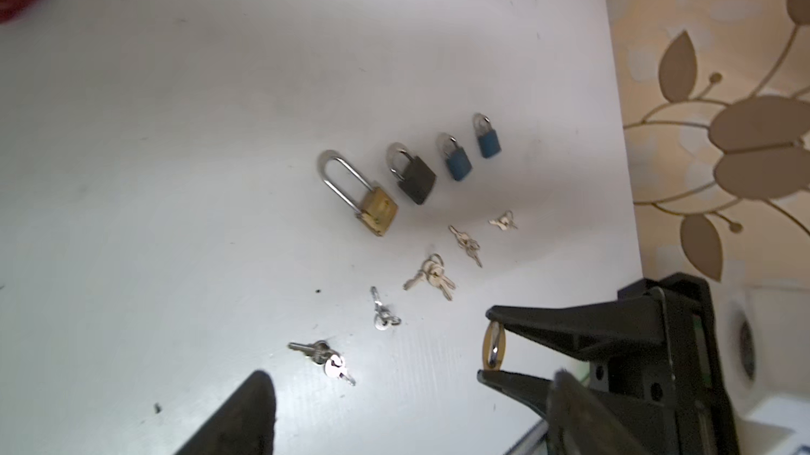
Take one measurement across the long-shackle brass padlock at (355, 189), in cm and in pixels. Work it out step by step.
Actual size ≈ 7.5 cm
Edges: (319, 157), (391, 222)
Size in the image = √((391 − 319)² + (222 − 157)²) = 97 px
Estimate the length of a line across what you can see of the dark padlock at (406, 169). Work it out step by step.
Actual size ≈ 5.0 cm
Edges: (387, 152), (430, 191)
Size in the image = √((430 − 387)² + (191 − 152)²) = 58 px
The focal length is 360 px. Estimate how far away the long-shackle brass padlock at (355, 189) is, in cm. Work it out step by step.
Distance from the camera = focal length × actual size ÷ size in the image = 360 × 7.5 ÷ 97 = 27.8 cm
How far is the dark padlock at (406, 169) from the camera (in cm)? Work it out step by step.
Distance from the camera = focal length × actual size ÷ size in the image = 360 × 5.0 ÷ 58 = 31.0 cm
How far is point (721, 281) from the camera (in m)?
0.616
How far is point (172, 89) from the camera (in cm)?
22.1
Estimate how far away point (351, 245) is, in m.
0.288
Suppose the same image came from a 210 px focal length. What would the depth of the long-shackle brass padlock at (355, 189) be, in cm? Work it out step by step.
Distance from the camera = focal length × actual size ÷ size in the image = 210 × 7.5 ÷ 97 = 16.2 cm
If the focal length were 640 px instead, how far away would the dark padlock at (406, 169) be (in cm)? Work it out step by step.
Distance from the camera = focal length × actual size ÷ size in the image = 640 × 5.0 ÷ 58 = 55.2 cm
